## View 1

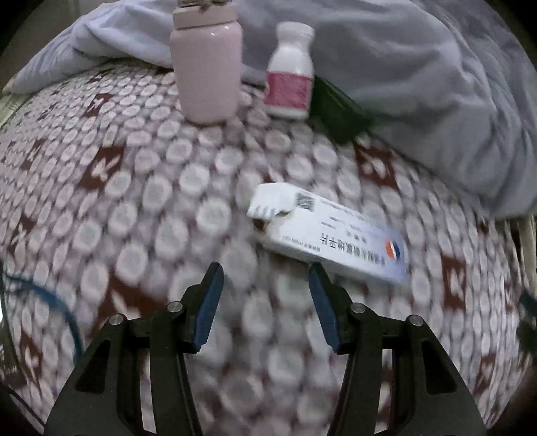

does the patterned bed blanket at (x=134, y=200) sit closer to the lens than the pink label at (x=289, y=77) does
yes
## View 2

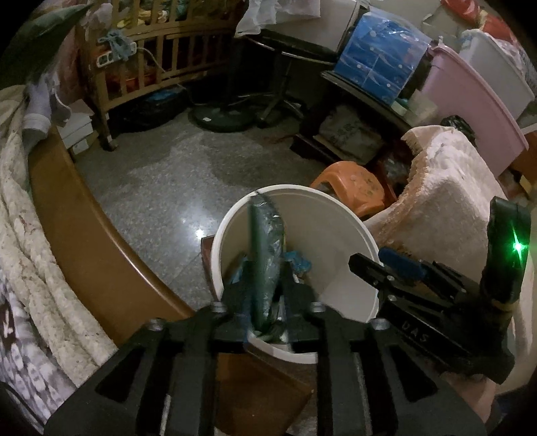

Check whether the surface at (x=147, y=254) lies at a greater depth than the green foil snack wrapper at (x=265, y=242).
yes
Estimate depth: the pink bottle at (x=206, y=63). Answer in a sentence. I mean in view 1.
It's 0.135 m away.
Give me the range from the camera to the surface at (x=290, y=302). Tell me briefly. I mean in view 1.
0.125 m from the camera.
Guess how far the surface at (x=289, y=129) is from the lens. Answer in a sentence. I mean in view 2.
I'd estimate 1.099 m.
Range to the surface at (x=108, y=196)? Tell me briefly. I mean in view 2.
Roughly 0.612 m from the viewpoint.
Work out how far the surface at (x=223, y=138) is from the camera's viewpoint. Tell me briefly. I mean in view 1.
Roughly 0.185 m from the viewpoint.
